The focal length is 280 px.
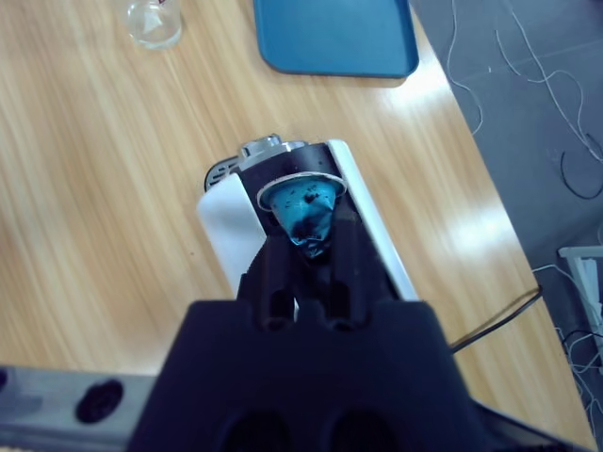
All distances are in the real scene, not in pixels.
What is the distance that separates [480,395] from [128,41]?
65.9 cm

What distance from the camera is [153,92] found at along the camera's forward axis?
1.092 feet

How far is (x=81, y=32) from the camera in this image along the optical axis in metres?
0.319

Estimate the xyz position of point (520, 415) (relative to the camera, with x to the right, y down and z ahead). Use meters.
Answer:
(0.318, 0.267, 0.411)

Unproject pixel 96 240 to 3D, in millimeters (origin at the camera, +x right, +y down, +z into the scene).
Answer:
(-231, 2, 303)

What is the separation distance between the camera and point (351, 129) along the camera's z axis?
1.287ft

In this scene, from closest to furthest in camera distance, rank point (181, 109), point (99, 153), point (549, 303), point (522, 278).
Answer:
point (99, 153)
point (181, 109)
point (522, 278)
point (549, 303)

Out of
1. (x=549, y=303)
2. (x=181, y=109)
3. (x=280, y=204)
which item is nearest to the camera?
(x=280, y=204)

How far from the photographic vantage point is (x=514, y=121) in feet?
4.765

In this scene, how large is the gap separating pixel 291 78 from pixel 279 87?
0.073ft

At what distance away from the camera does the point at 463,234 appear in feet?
1.377

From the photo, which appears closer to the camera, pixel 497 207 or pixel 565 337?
pixel 497 207

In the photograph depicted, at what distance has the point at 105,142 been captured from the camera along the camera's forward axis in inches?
12.38

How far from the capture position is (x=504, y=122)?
143.3 cm

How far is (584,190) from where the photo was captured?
1.529 m

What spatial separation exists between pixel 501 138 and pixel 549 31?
888 mm

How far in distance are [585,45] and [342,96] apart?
7.821ft

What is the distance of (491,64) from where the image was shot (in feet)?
4.772

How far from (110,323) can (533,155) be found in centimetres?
189.4

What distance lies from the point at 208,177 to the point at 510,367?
501 millimetres

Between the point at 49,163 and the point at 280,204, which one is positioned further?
the point at 49,163

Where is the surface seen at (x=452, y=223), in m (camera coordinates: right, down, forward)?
(0.214, -0.023, 0.417)

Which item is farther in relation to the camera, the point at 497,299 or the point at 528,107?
the point at 528,107
